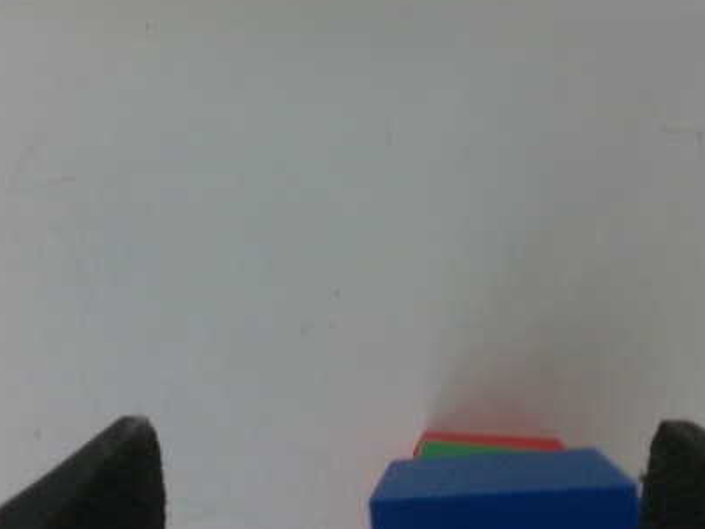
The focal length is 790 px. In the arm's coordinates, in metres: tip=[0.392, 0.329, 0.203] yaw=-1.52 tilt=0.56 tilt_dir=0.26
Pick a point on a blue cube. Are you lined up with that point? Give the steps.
Blue cube: at (501, 512)
Where the gripper would land: (435, 450)
Error right in the image ≈ 0.018 m
Error up in the image ≈ -0.009 m
Image right, in the arm's axes = (cos(yaw), sin(yaw)) = (cos(-1.52), sin(-1.52)) = (0.051, -0.999)
Image up, in the arm's axes = (-sin(yaw), cos(yaw)) = (0.999, 0.051)
Move = error right × image right + error up × image up = 0.018 × (0.051, -0.999) + (-0.009) × (0.999, 0.051) = (-0.008, -0.018) m
New position = tip + move = (0.392, 0.329) + (-0.008, -0.018) = (0.384, 0.311) m
Length of the move = √((-0.008)² + (-0.018)²) = 0.01970 m
Lined up (within 0.02 m)? 0.01970 < 0.02, so yes
